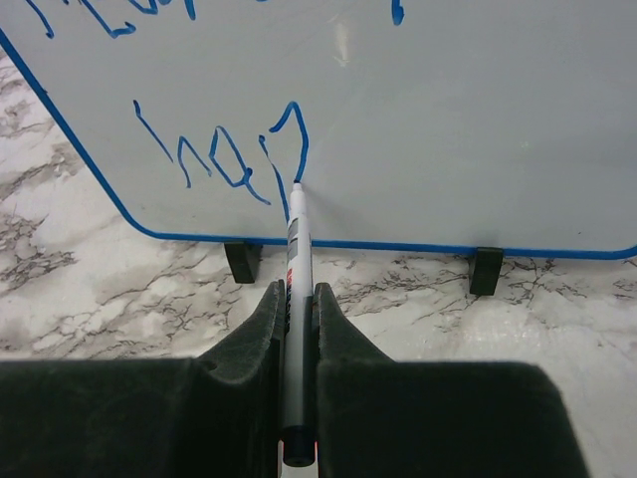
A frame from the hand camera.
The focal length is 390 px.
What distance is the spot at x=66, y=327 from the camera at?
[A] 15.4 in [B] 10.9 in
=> [B] 10.9 in
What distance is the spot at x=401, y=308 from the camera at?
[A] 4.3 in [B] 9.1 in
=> [B] 9.1 in
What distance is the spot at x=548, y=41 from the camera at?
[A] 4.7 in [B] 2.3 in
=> [A] 4.7 in
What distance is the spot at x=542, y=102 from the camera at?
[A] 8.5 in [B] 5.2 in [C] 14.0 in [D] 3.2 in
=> [B] 5.2 in
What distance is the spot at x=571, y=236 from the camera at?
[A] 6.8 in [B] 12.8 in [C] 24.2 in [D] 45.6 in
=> [A] 6.8 in
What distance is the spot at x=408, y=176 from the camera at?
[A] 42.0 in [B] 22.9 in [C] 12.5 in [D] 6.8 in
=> [D] 6.8 in
